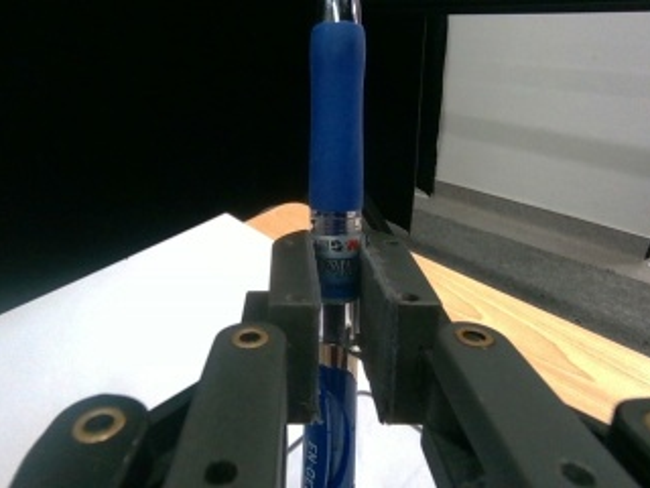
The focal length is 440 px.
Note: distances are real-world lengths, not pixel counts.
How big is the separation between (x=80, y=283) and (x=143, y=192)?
1.647 feet

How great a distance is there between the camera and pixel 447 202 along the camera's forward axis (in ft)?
6.039

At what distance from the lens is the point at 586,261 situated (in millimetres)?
1457

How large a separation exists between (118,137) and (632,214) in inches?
57.52

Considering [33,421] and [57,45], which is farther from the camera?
[57,45]

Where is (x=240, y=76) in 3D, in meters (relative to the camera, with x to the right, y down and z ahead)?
(-0.189, -0.373, 0.970)

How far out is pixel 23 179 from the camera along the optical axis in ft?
2.284

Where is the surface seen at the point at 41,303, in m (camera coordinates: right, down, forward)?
(-0.259, 0.055, 0.385)

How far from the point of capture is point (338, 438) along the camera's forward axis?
0.095 metres

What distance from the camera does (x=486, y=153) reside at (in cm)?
165.7

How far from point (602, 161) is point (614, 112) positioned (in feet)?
0.489

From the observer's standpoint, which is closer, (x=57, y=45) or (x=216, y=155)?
(x=57, y=45)

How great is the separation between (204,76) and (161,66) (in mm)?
99

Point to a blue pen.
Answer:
[336,143]

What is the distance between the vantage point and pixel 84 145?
2.472 ft

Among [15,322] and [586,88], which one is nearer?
[15,322]

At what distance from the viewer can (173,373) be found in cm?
30.9

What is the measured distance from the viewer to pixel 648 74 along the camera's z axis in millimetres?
1229
